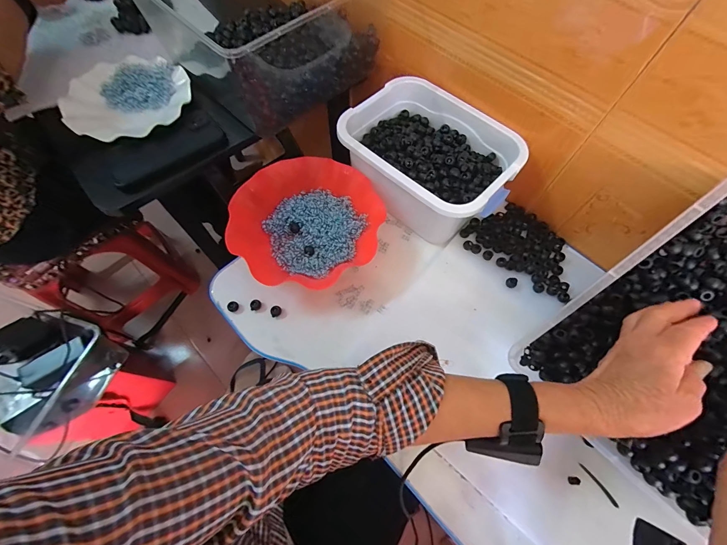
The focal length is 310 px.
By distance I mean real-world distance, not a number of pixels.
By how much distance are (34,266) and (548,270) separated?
110.9 cm

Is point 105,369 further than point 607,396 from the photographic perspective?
Yes

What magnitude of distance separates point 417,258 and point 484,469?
297 mm

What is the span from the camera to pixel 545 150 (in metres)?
0.461

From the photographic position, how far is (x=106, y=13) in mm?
567

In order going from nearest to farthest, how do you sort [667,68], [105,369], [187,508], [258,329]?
[187,508], [667,68], [258,329], [105,369]

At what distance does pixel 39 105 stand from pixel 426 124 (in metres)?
0.635

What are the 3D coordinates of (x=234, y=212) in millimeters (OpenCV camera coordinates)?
(-195, -91, 475)

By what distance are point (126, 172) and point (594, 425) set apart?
615 millimetres

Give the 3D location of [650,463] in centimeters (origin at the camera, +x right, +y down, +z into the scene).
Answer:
(29.8, 19.8, 32.7)

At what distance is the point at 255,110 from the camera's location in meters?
0.455

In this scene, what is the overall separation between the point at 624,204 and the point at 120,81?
77.0cm

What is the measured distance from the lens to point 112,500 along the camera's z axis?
5.91 inches

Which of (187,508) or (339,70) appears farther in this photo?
(339,70)

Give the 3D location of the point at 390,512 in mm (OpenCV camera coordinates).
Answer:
(41, 368, 484)

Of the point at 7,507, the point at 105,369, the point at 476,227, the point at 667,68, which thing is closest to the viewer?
the point at 7,507

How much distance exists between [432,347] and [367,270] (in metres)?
0.200

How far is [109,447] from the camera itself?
173 mm

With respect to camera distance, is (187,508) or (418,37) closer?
(187,508)

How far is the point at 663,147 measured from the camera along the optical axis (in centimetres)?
35.7

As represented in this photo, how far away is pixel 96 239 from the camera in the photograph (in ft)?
2.693

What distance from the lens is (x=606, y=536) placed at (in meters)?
0.351

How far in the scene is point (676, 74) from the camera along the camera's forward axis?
0.314 m
